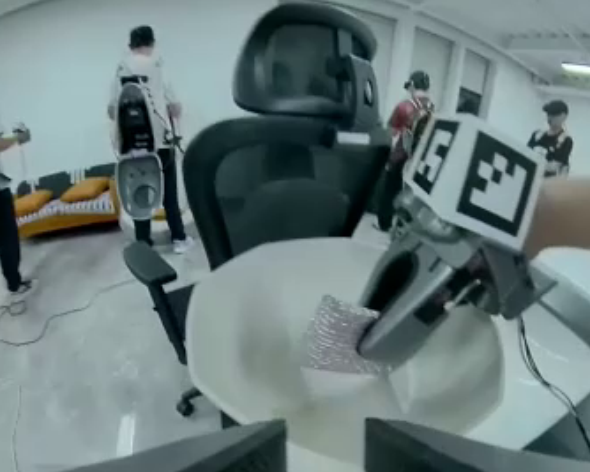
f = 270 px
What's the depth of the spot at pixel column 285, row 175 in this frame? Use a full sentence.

The z-distance from the camera to the spot at pixel column 285, row 175 is 45.2 cm.

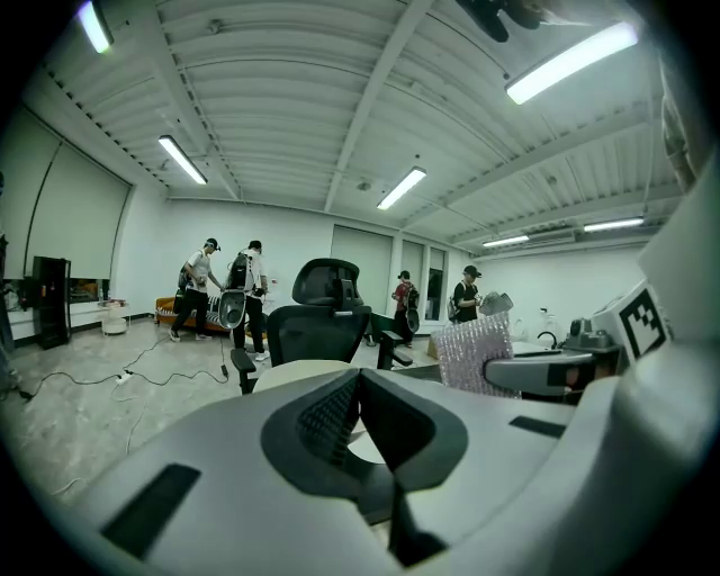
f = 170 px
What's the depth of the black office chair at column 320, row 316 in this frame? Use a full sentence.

The z-distance from the camera to the black office chair at column 320, row 316 is 60.1 cm.

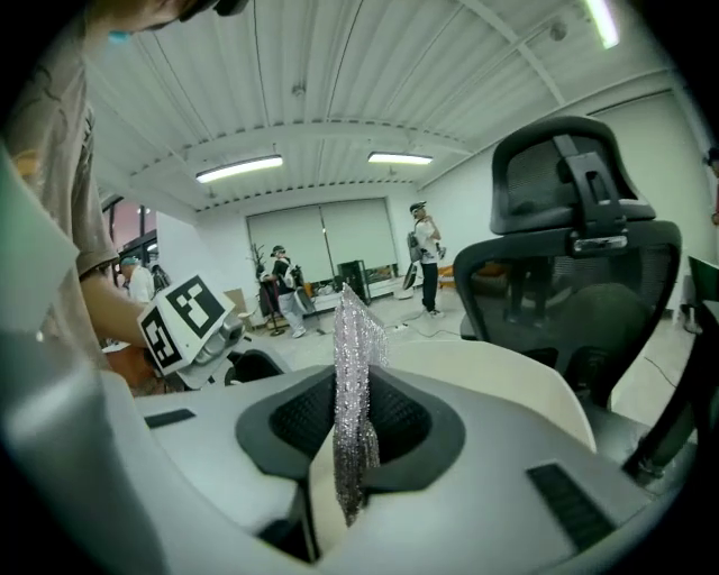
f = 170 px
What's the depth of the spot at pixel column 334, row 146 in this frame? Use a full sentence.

The z-distance from the camera to the spot at pixel column 334, row 146 is 221.3 cm.

